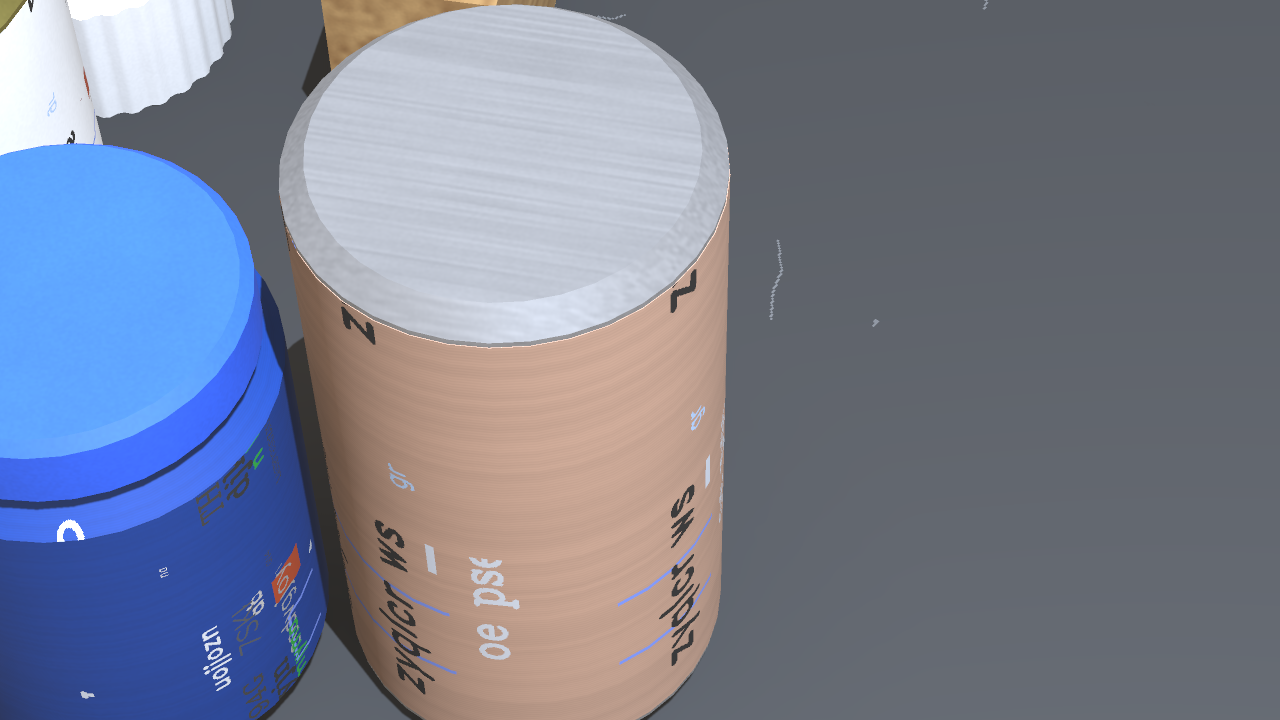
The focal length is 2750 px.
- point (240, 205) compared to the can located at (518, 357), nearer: the can located at (518, 357)
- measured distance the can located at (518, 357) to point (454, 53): 5cm
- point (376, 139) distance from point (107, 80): 18cm
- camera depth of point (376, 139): 40cm
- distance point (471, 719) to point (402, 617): 3cm
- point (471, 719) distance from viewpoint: 47cm
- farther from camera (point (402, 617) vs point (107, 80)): point (107, 80)
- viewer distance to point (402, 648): 46cm
